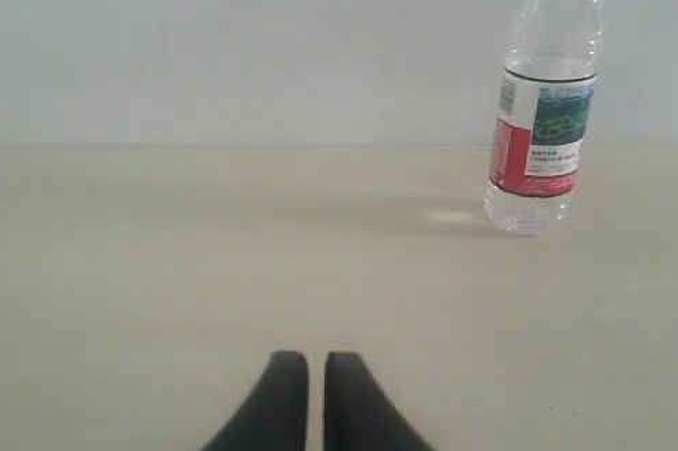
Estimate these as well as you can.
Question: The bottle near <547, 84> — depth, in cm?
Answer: 46.6cm

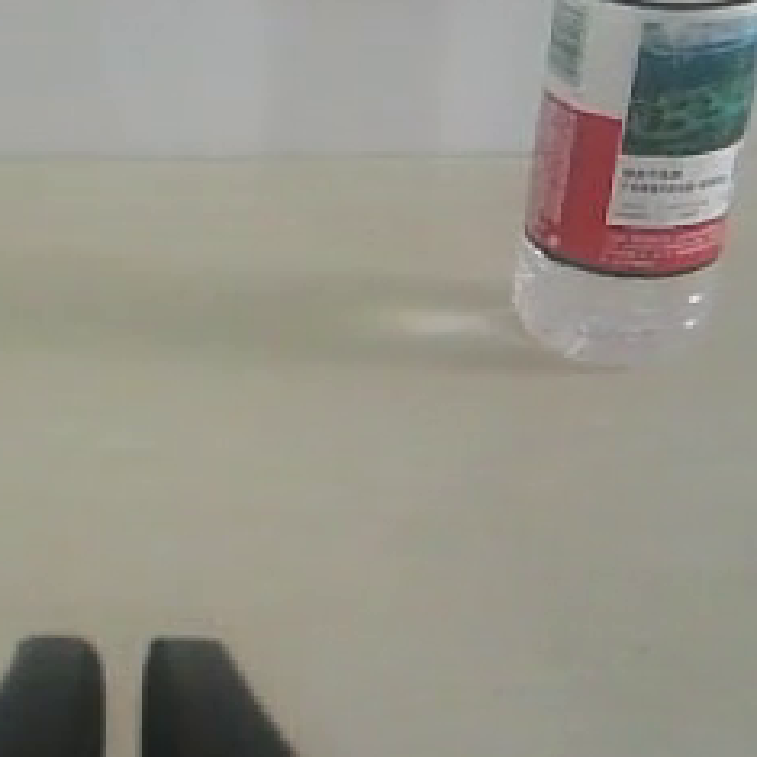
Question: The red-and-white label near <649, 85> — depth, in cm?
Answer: 47.7cm

